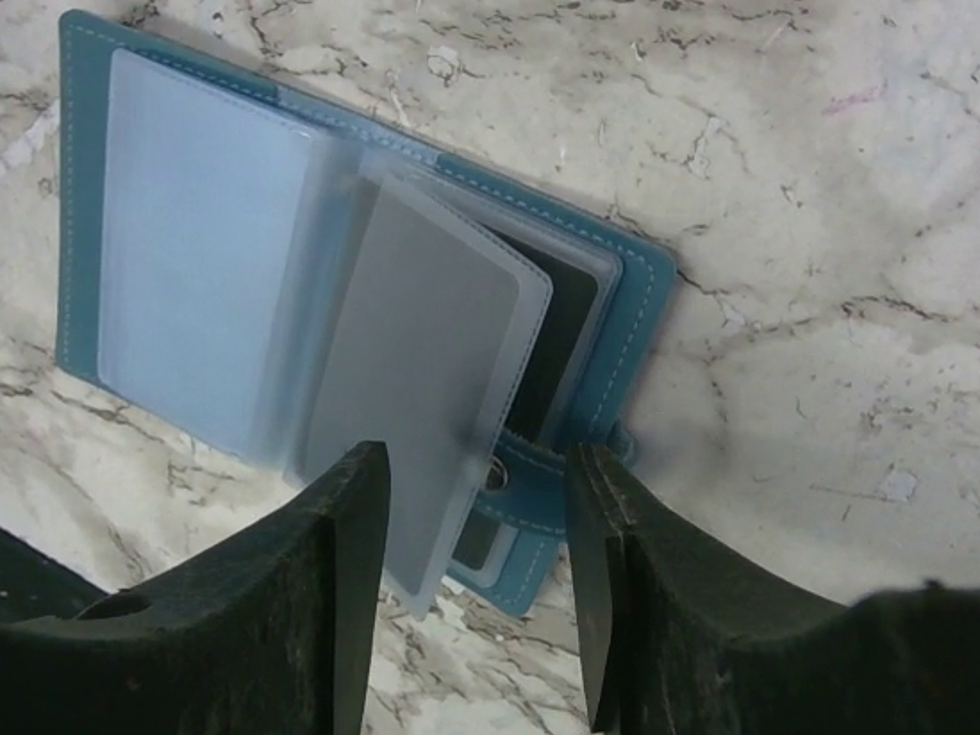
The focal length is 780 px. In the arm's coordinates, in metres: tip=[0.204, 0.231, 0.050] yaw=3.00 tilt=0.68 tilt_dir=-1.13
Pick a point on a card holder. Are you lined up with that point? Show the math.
Card holder: at (332, 293)
Where the gripper would land if lowered vertically: (504, 434)
Error right in the image ≈ -0.049 m
Error up in the image ≈ 0.022 m
Image right, in the arm's axes = (cos(yaw), sin(yaw)) = (cos(3.00), sin(3.00)) = (-0.990, 0.141)
Image up, in the arm's axes = (-sin(yaw), cos(yaw)) = (-0.141, -0.990)
Move = error right · image right + error up · image up = -0.049 · (-0.990, 0.141) + 0.022 · (-0.141, -0.990) = (0.045, -0.029) m
New position = tip + move = (0.204, 0.231) + (0.045, -0.029) = (0.249, 0.202) m
Distance to move = √(0.045² + (-0.029)²) = 0.054 m
Lined up (within 0.02 m)? 0.054 ≥ 0.02, so no
